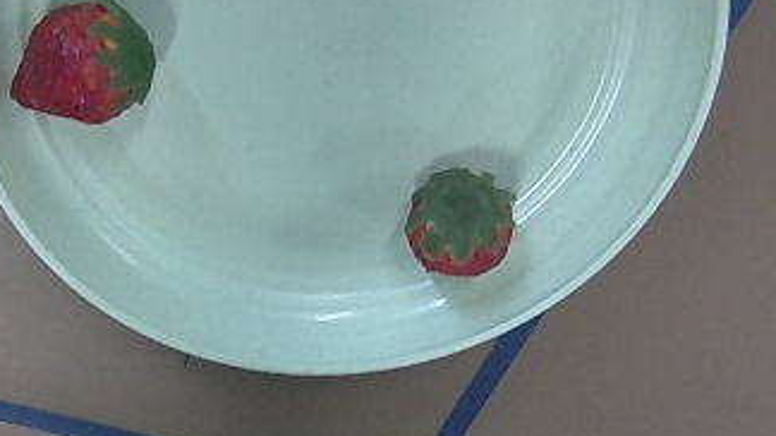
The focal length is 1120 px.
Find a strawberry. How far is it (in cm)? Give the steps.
Location: (85, 65)
Endpoints: (26, 41), (148, 76)
Span in pixels = √((148 - 26)² + (76 - 41)²) = 127 px
Real span ≈ 3.1 cm
Distance = focal length × real span / span in pixels = 1120 × 3.1 / 127 = 27.3 cm
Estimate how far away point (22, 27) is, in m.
0.28
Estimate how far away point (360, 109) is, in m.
0.31
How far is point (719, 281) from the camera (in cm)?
36.6
